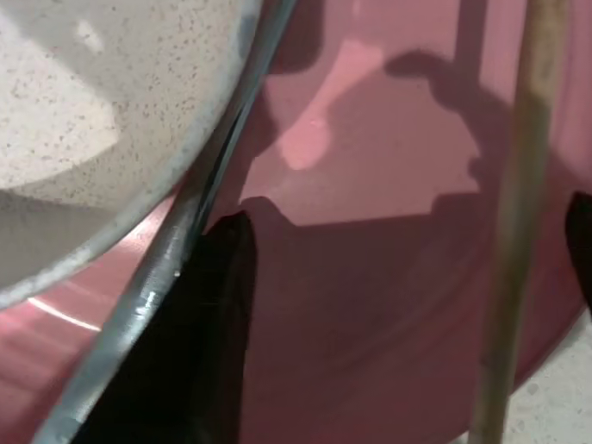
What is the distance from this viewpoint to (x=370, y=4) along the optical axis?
0.419 ft

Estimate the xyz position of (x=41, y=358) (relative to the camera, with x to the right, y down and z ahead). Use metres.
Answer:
(-0.060, 0.033, 0.140)

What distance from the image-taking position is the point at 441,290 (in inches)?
5.33

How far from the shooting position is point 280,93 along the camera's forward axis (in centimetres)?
13.5

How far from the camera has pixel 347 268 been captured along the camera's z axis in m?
0.139

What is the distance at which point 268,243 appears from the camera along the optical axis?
0.141 meters

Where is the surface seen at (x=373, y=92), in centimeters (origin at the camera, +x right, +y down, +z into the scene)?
(1.8, -3.0, 13.2)

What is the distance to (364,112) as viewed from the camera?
0.133m

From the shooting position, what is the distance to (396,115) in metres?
0.132

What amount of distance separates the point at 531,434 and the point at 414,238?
6.1 centimetres

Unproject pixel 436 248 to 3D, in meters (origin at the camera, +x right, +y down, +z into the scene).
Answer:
(0.034, 0.006, 0.134)

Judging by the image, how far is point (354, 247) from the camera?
0.138 metres

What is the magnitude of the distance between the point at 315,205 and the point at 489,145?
0.044 meters

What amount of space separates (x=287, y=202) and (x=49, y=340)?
6.5 cm

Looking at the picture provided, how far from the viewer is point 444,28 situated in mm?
127
